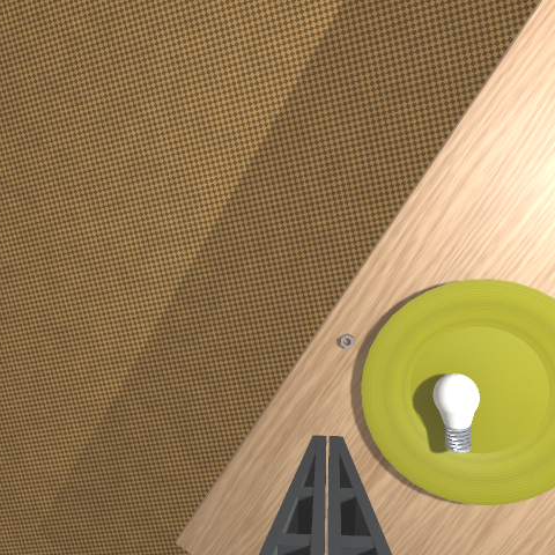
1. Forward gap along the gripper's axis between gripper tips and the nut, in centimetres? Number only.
30.9
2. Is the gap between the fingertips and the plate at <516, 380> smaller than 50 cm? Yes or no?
yes
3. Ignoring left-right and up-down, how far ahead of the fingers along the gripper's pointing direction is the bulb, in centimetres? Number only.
24.7
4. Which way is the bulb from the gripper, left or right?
right
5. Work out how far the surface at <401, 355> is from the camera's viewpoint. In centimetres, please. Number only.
47.3
